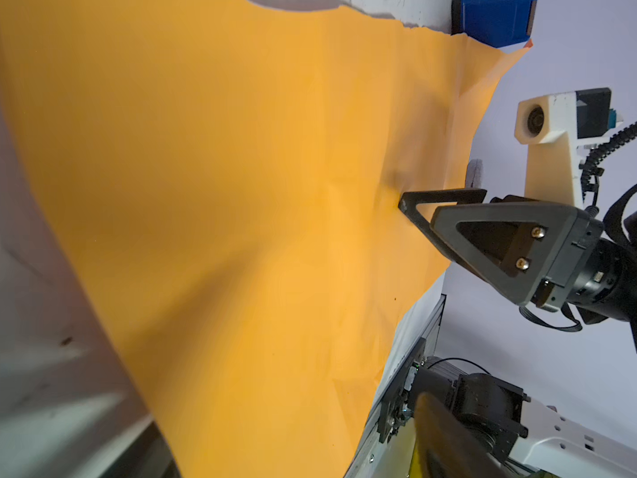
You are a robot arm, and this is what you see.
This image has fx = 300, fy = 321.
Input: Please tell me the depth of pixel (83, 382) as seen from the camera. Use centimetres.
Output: 7.8 centimetres
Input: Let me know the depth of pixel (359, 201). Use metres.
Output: 0.183 metres
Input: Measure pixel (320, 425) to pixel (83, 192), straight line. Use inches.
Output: 7.3 inches
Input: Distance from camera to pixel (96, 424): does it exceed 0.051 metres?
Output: Yes
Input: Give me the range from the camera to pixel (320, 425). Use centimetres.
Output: 19.5 centimetres
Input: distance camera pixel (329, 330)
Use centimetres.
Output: 18.2 centimetres
